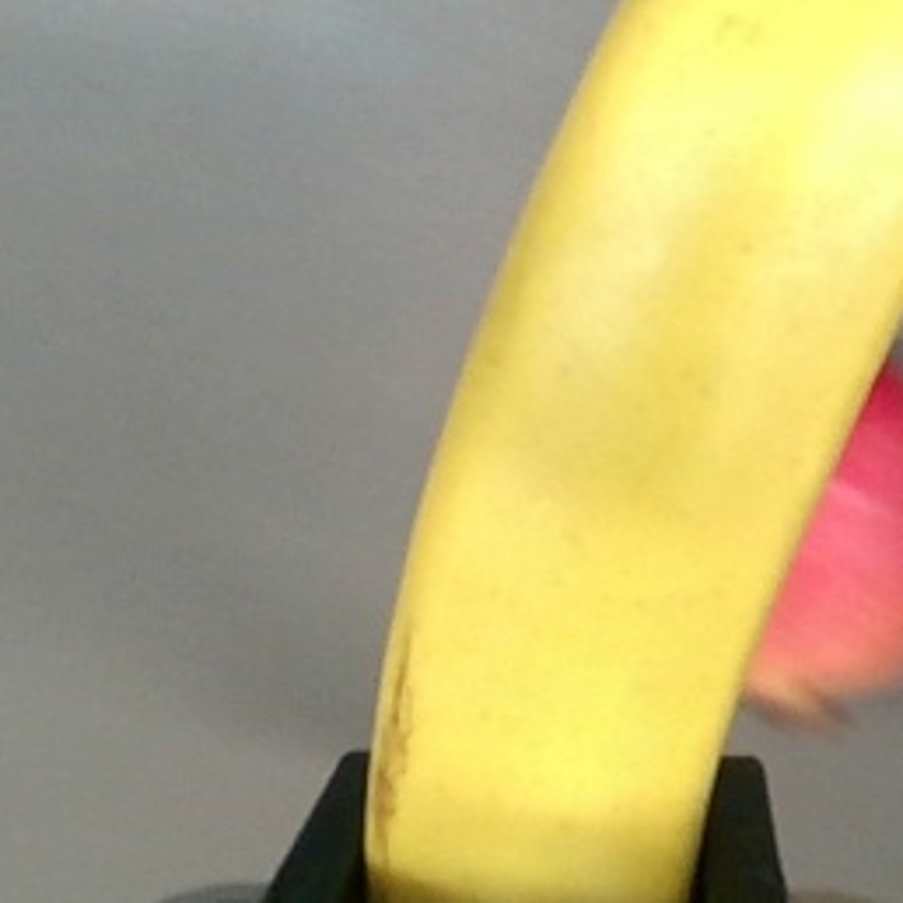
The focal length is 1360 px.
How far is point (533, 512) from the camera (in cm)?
11.4
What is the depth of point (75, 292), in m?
0.340
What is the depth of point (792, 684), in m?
0.266
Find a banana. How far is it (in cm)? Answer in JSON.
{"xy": [733, 225], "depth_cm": 10.4}
